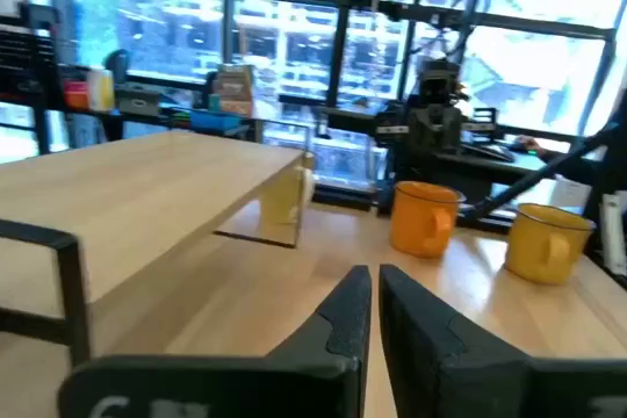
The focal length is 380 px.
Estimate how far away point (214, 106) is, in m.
2.600
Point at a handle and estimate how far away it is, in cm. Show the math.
Location: (442, 220)
Edge pixels: (433, 253), (444, 209)
Size in pixels = √((444 - 433)² + (253 - 209)²) = 45 px
Actual size ≈ 7.0 cm
Depth = focal length · actual size / size in pixels = 380 · 7.0 / 45 = 59.1 cm
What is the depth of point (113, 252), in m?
0.188
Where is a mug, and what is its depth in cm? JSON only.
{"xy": [548, 236], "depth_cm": 52.3}
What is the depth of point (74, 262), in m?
0.135
